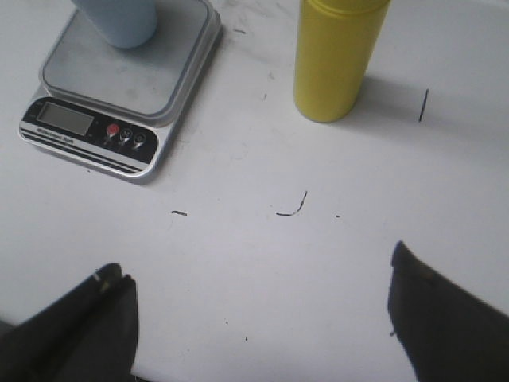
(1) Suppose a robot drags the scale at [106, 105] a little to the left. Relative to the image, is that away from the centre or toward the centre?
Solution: away from the centre
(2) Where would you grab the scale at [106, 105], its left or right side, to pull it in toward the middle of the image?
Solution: right
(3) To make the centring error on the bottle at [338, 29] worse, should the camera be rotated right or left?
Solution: left
